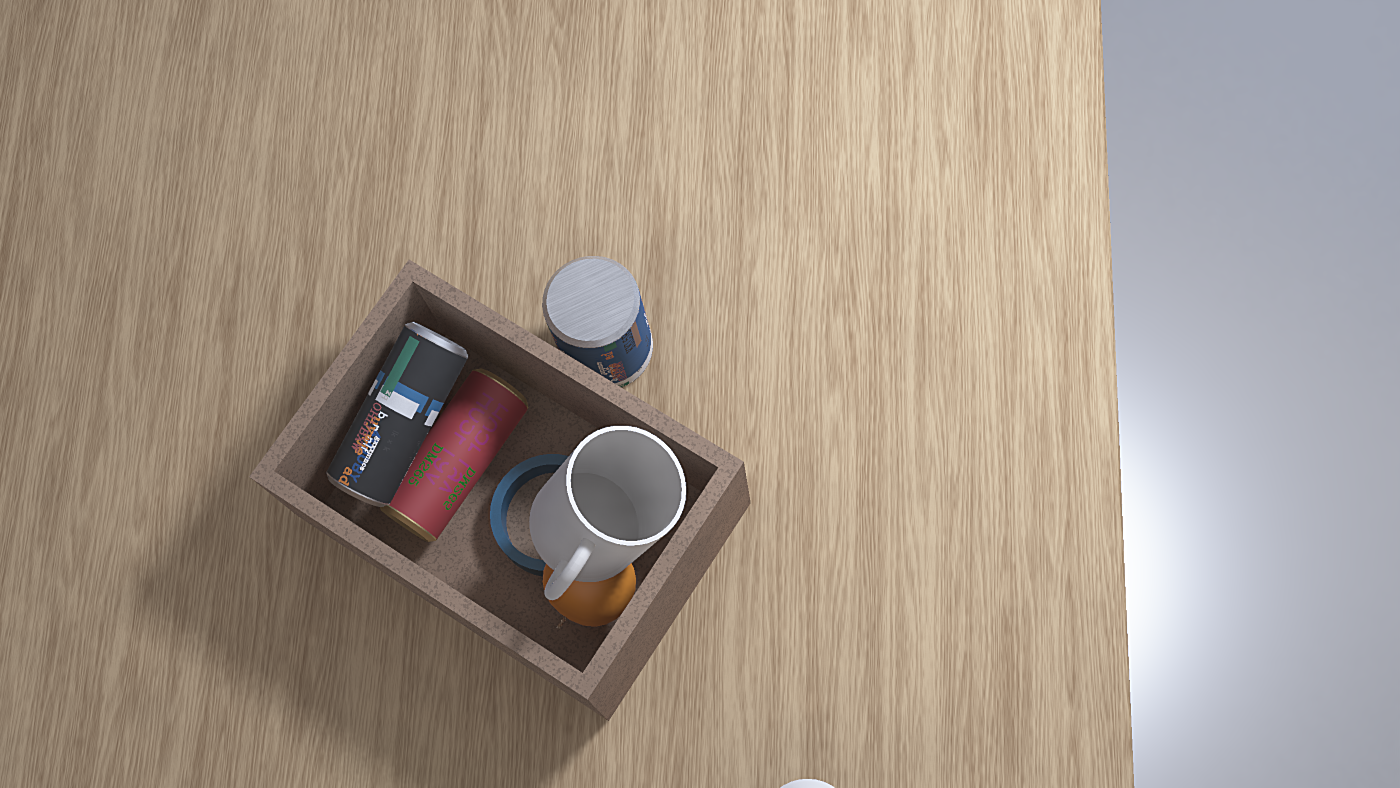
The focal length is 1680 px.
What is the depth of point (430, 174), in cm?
142.6
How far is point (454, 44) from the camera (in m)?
1.463
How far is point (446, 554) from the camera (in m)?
1.319
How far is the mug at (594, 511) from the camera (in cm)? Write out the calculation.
True size ≈ 12.4 cm
Edges: (541, 557), (669, 448)
Size in the image = √((669 − 541)² + (557 − 448)²) = 168 px
Depth = focal length × true size / size in the image = 1680 × 12.4 / 168 = 124.0 cm
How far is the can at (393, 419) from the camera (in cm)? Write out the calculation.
True size ≈ 13.5 cm
Edges: (353, 496), (439, 335)
Size in the image = √((439 − 353)² + (496 − 335)²) = 183 px
Depth = focal length × true size / size in the image = 1680 × 13.5 / 183 = 123.9 cm
